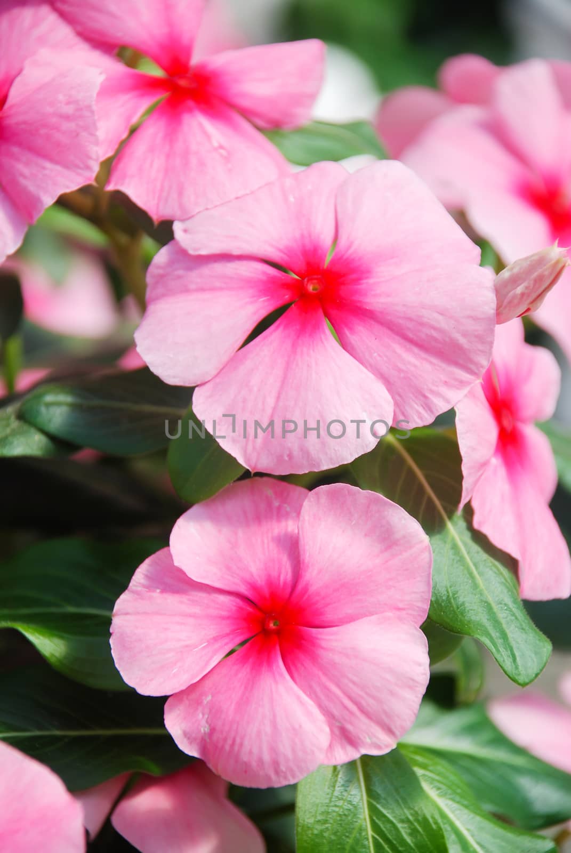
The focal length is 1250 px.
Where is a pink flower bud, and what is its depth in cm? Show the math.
Location: (528, 282)
Endpoints: (496, 315), (564, 249)
Span in pixels = sqrt((564 - 496)^2 + (315 - 249)^2) = 95 px
True span ≈ 1.2 cm
Distance from the camera = focal length * true span / span in pixels = 1250 * 1.2 / 95 = 15.8 cm
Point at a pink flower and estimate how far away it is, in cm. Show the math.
Location: (358, 292)
Endpoints: (140, 351), (491, 279)
Span in pixels = sqrt((491 - 140)^2 + (351 - 279)^2) = 358 px
True span ≈ 4.4 cm
Distance from the camera = focal length * true span / span in pixels = 1250 * 4.4 / 358 = 15.4 cm
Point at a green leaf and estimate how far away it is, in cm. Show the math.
Location: (457, 549)
Endpoints: (391, 434), (532, 680)
Span in pixels = sqrt((532 - 391)^2 + (680 - 434)^2) = 284 px
True span ≈ 3.7 cm
Distance from the camera = focal length * true span / span in pixels = 1250 * 3.7 / 284 = 16.3 cm
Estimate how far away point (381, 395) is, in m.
0.149
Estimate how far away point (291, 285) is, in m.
0.160
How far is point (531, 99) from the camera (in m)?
0.209
